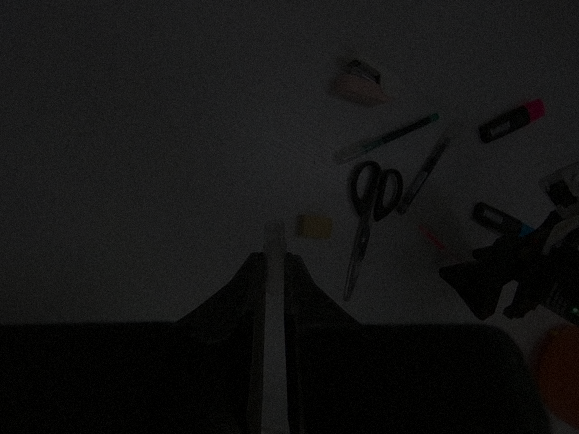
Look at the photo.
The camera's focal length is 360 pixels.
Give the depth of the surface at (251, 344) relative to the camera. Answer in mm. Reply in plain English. About 73mm.
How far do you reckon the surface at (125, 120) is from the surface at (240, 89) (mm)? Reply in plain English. I get 107mm.
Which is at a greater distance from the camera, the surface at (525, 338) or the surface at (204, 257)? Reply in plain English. Looks like the surface at (525, 338).
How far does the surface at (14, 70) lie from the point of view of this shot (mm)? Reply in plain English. The surface at (14, 70) sits about 273mm away.
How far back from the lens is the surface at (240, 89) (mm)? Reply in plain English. That's 336mm.
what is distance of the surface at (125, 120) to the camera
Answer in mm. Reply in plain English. About 303mm.
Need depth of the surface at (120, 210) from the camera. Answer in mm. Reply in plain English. It's about 306mm away.
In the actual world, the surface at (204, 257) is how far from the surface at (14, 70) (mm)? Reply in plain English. Close to 211mm.
